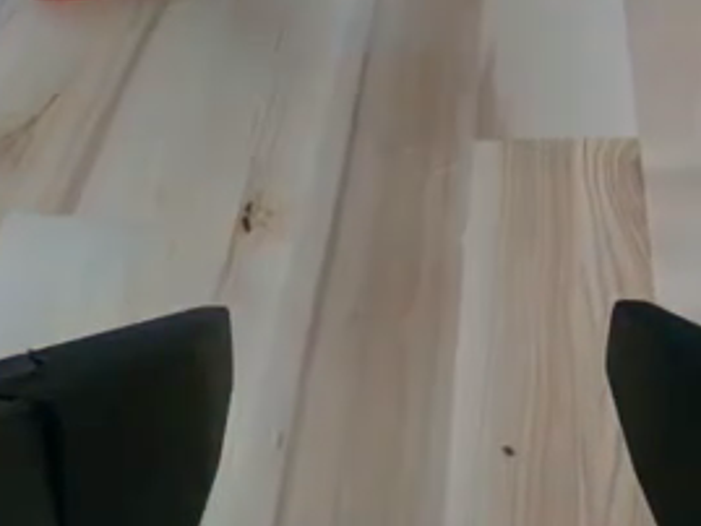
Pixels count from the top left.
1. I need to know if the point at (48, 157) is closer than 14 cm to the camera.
No.
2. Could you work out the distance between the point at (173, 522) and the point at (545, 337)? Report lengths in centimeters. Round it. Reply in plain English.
Estimated: 12 cm.
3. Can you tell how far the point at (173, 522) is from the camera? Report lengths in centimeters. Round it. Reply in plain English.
Around 9 cm.
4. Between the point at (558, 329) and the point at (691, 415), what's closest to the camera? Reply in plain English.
Going with the point at (691, 415).
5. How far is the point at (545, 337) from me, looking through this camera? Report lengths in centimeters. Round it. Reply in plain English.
Estimated at 19 cm.
